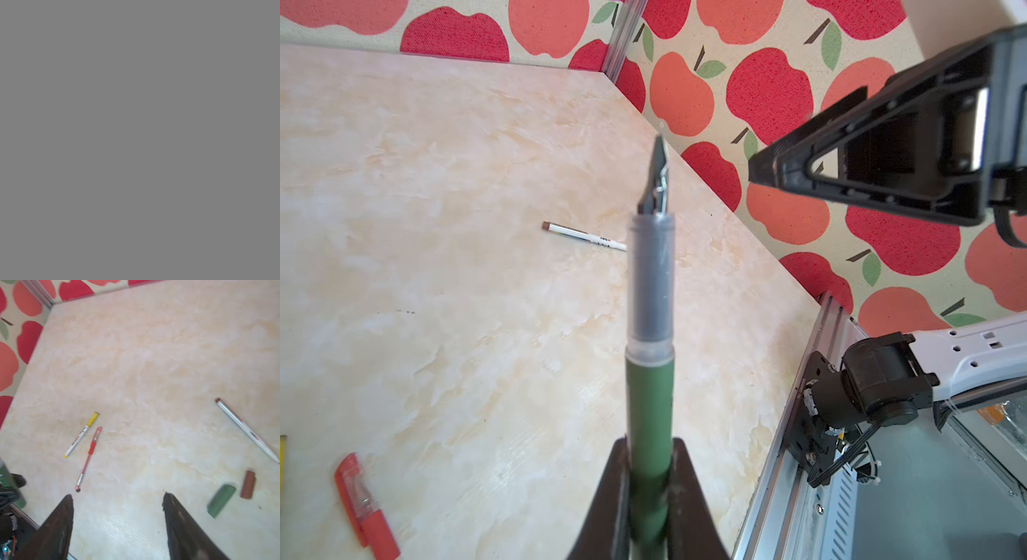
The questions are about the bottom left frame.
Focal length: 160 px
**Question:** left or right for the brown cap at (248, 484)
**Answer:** Right

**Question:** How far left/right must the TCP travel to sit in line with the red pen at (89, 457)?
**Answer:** Left 69 millimeters

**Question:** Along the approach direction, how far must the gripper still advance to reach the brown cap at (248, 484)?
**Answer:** Approximately 109 millimeters

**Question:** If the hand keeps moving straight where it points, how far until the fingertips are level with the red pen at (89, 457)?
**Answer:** Approximately 245 millimeters

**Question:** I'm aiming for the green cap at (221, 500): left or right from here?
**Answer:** Right

